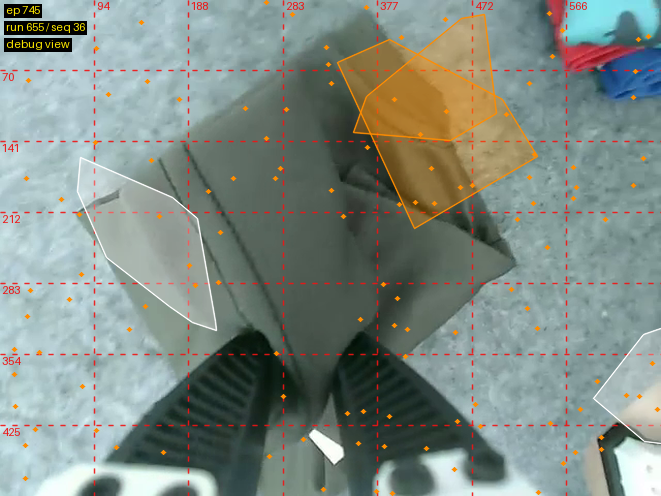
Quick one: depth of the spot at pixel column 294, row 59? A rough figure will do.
Approx. 18 centimeters.
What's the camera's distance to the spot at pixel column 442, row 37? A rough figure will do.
Approx. 18 centimeters.
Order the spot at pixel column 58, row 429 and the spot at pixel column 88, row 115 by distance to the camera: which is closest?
The spot at pixel column 88, row 115.
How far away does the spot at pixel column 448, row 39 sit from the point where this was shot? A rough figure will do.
Approx. 18 centimeters.
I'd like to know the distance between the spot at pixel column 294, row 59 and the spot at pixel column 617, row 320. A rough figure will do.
Approx. 18 centimeters.
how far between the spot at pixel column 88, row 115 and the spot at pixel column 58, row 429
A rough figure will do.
Approx. 15 centimeters.
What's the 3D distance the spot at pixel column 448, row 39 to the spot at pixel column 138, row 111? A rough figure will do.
Approx. 12 centimeters.
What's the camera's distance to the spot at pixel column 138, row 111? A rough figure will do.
Approx. 19 centimeters.
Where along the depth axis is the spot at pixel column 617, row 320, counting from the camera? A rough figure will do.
Approx. 21 centimeters.
